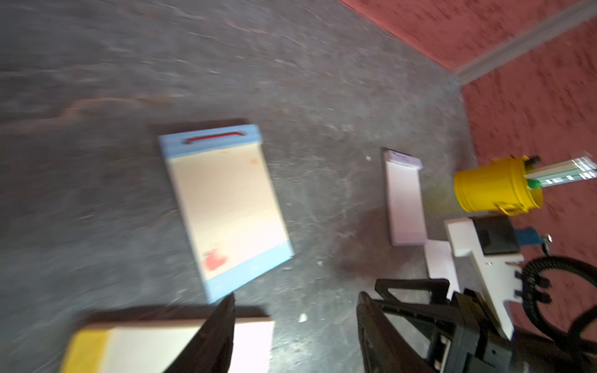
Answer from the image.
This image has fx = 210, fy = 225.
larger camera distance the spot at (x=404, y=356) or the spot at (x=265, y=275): the spot at (x=265, y=275)
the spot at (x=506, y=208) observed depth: 430 millimetres
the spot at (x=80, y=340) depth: 141 millimetres
